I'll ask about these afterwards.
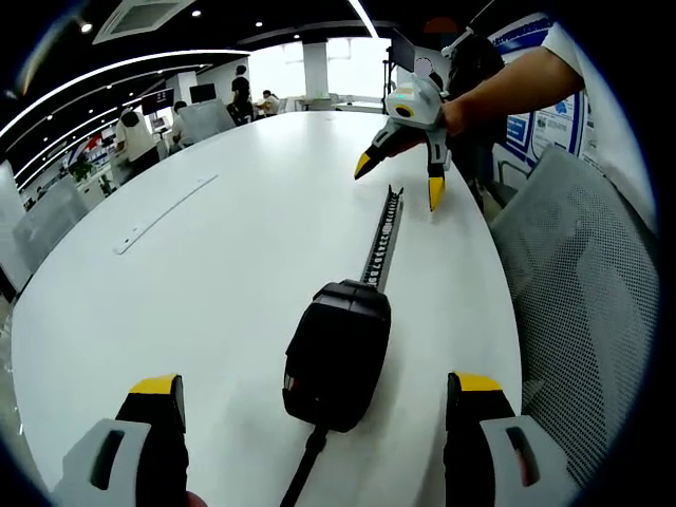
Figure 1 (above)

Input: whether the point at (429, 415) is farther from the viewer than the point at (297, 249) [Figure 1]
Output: no
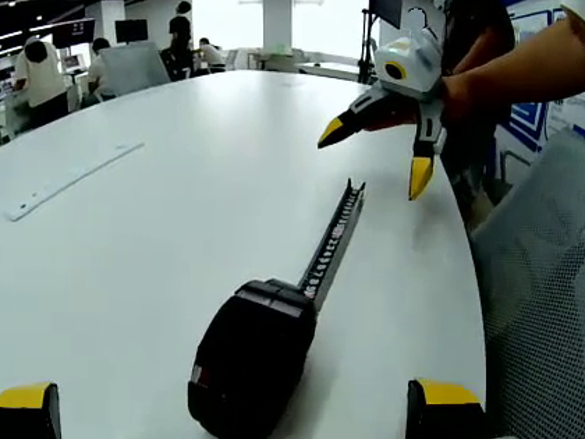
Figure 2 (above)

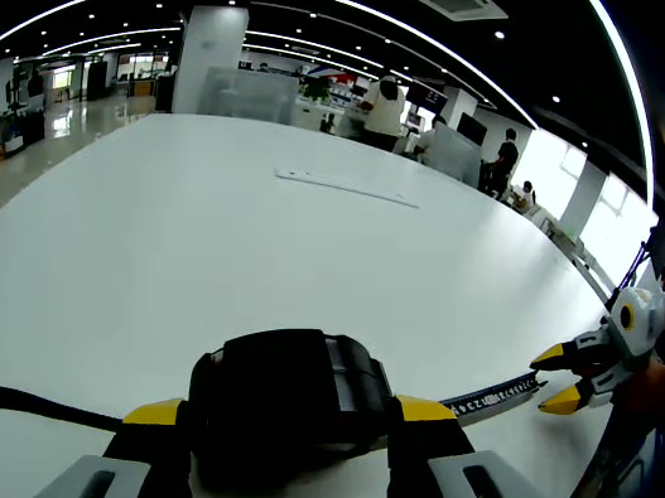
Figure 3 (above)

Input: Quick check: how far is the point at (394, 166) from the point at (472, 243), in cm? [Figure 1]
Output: roughly 27.5 centimeters
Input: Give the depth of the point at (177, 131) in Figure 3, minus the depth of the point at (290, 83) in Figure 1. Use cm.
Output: -362.9 centimeters
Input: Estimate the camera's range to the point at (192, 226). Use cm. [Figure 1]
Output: roughly 30.8 centimeters
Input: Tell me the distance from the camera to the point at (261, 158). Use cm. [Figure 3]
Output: roughly 47.7 centimeters
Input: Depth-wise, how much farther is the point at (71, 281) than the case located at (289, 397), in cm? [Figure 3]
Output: roughly 7.3 centimeters
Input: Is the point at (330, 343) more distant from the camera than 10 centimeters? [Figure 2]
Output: yes
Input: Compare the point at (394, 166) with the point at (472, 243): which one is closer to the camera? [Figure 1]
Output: the point at (472, 243)
